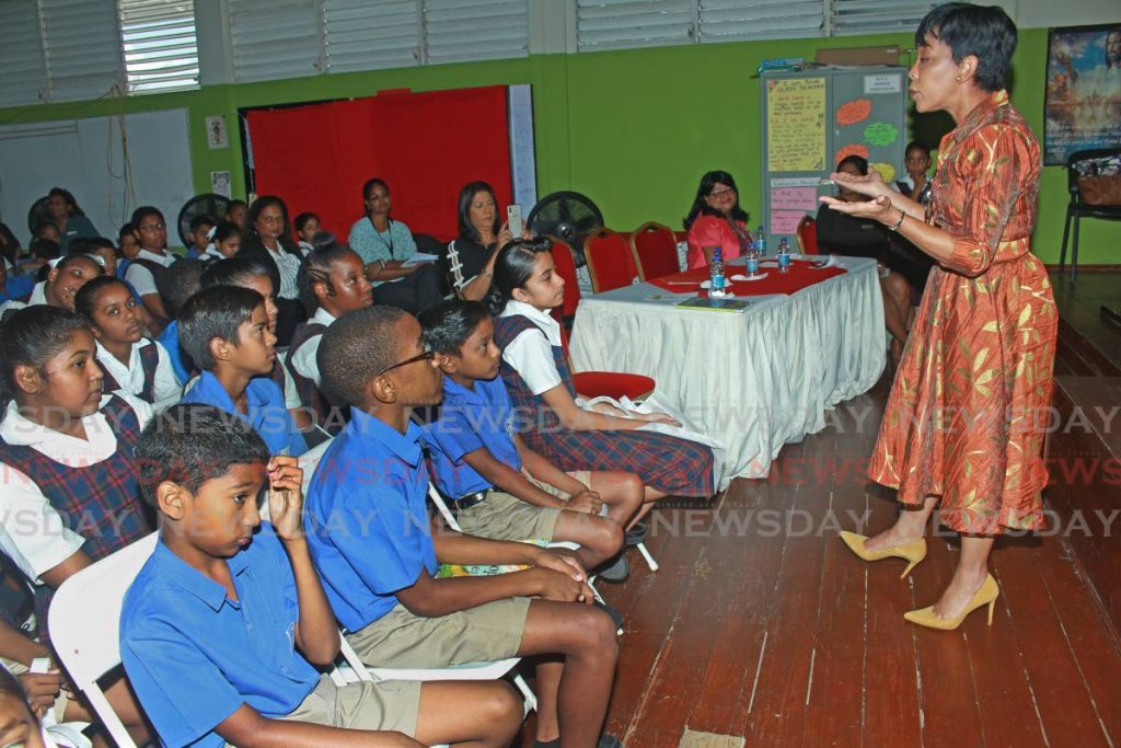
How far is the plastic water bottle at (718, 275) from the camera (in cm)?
396.7
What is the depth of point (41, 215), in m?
8.352
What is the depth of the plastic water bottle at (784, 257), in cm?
490.2
